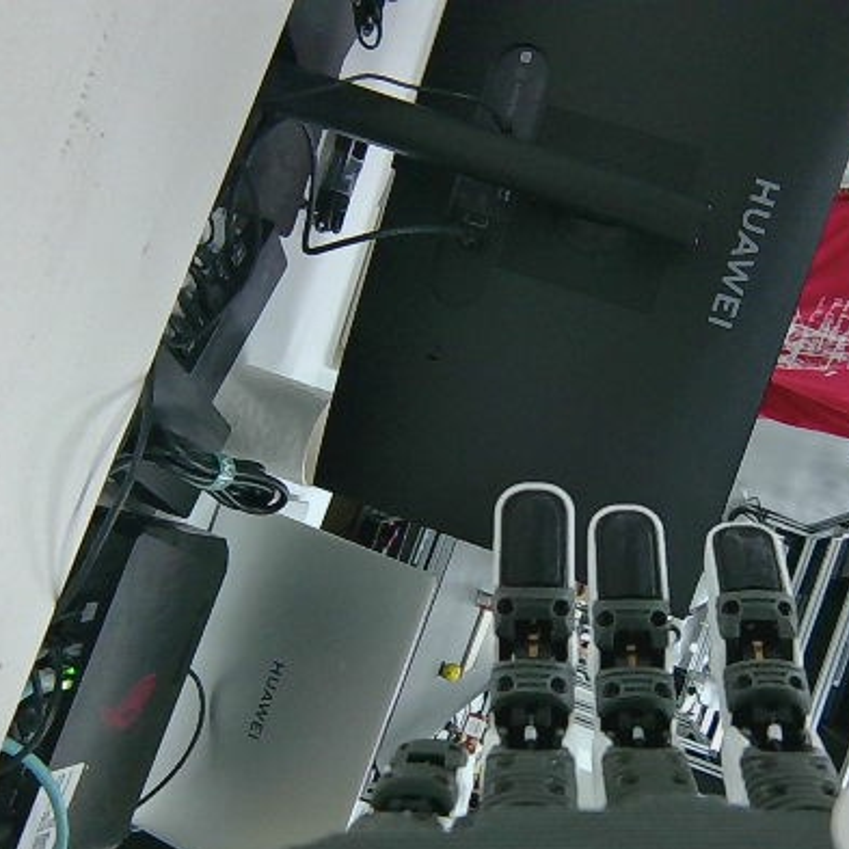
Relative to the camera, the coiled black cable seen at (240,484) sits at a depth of 733 mm.
